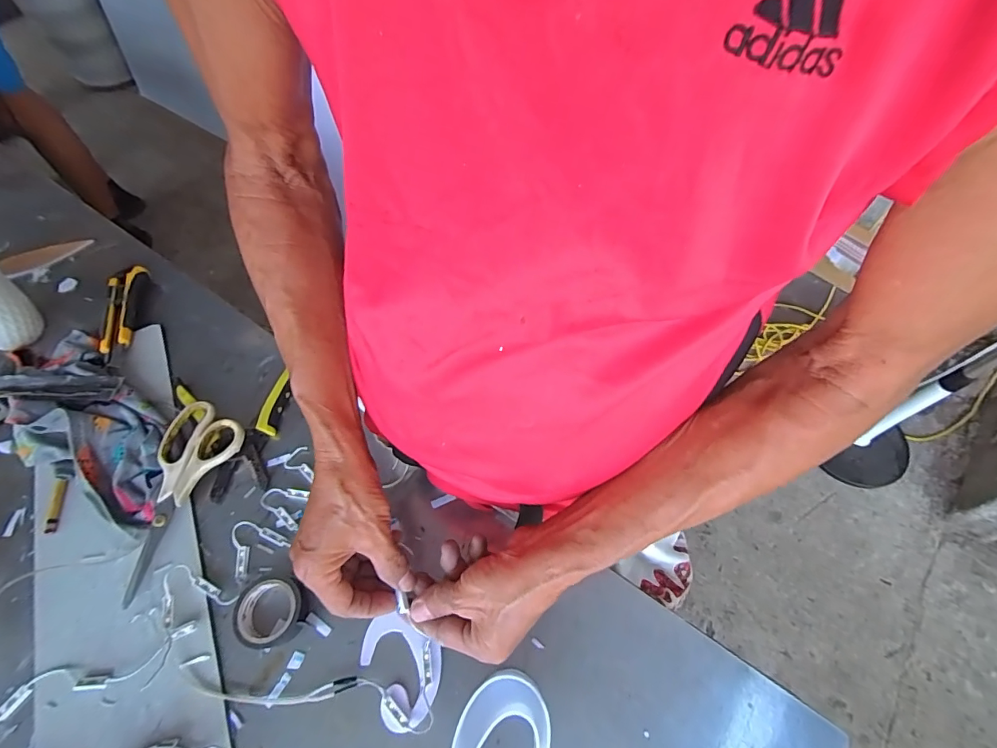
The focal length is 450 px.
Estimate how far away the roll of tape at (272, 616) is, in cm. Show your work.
Edge pixels: (267, 577), (267, 647)
Real size: about 6.1 cm
Size in the image = 647 - 577 = 70 px
Depth = focal length * real size / size in the image = 450 * 6.1 / 70 = 39.2 cm
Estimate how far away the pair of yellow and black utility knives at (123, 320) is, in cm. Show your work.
Edge pixels: (132, 265), (106, 363)
Real size: about 12.4 cm
Size in the image = sqrt((132 - 106)^2 + (363 - 265)^2) = 101 px
Depth = focal length * real size / size in the image = 450 * 12.4 / 101 = 55.2 cm
